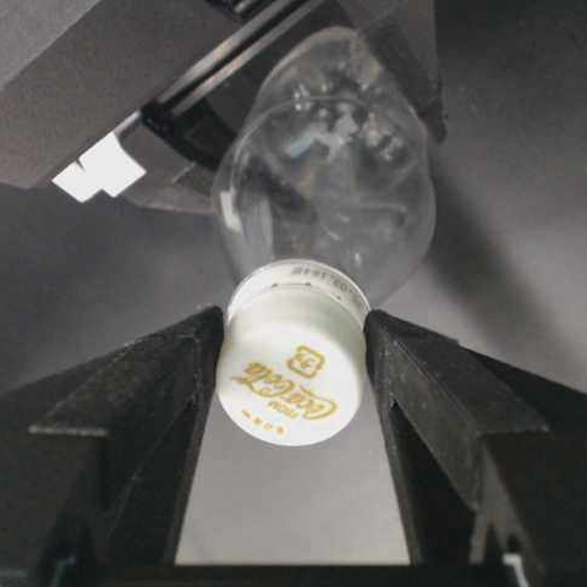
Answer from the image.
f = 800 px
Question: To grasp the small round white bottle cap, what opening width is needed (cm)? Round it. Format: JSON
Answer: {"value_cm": 3}

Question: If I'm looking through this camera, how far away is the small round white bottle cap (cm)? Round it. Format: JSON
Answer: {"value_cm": 15}

